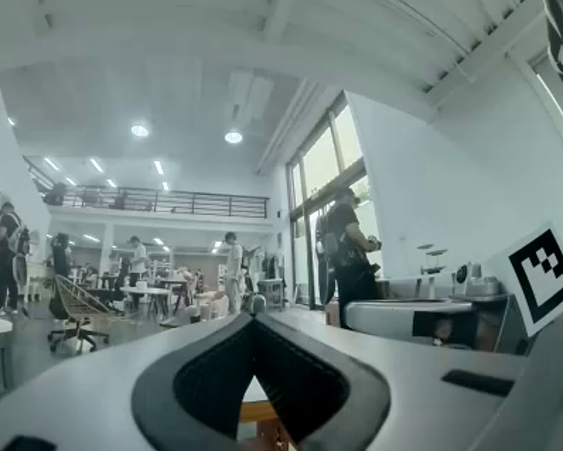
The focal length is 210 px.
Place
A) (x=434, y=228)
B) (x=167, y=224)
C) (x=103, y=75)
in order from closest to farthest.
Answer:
(x=434, y=228), (x=103, y=75), (x=167, y=224)

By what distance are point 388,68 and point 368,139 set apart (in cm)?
141.2

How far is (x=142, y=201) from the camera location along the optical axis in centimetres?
581.1

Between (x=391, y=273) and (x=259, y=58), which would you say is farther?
(x=391, y=273)

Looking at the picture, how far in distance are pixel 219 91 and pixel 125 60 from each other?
2452 mm

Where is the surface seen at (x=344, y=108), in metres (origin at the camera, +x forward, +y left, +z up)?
(4.168, -1.392, 2.462)

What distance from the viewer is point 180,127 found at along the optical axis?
5.651m

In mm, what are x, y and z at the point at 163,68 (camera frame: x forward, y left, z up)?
(3781, 2654, 3705)

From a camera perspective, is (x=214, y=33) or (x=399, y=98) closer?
(x=214, y=33)

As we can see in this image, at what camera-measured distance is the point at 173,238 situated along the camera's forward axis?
19.418 feet

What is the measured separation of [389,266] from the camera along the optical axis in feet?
8.925

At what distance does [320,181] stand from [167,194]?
4.678 meters

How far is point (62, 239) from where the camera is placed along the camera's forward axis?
56.31 inches

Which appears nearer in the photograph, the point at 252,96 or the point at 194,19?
the point at 194,19

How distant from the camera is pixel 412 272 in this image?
2.396 m

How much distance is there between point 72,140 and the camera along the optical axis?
4.910m

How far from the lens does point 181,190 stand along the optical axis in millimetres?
6336

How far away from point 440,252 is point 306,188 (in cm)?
423.1

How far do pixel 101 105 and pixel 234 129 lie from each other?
407.0 centimetres

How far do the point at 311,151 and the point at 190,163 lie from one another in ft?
13.426

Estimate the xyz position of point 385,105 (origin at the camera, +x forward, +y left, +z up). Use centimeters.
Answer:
(273.2, -154.0, 169.3)

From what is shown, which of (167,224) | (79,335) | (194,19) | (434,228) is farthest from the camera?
(167,224)

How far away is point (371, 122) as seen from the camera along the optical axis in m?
3.034
